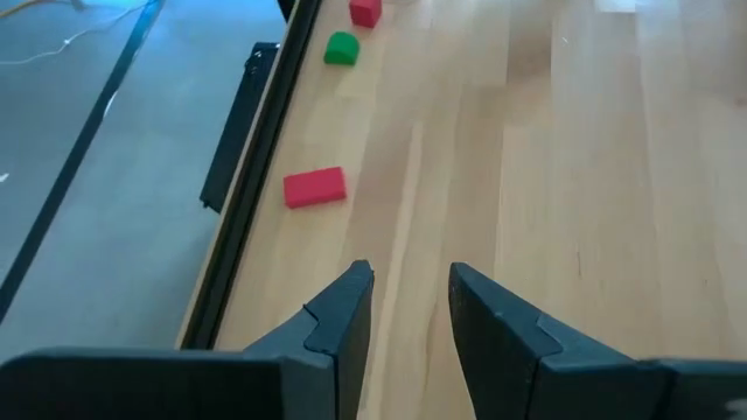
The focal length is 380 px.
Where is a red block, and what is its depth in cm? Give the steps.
Position in the image: (315, 187)
Endpoints: (283, 193), (343, 182)
Size in the image = sqrt((343 - 283)^2 + (193 - 182)^2) = 61 px
Physical size ≈ 6.1 cm
Distance = focal length * physical size / size in the image = 380 * 6.1 / 61 = 38.0 cm
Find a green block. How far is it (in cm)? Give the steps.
Position in the image: (343, 46)
Endpoints: (327, 47), (359, 49)
Size in the image = sqrt((359 - 327)^2 + (49 - 47)^2) = 32 px
Physical size ≈ 3.7 cm
Distance = focal length * physical size / size in the image = 380 * 3.7 / 32 = 43.9 cm
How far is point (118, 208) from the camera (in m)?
1.386
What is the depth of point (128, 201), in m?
1.395
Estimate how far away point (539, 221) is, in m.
0.356
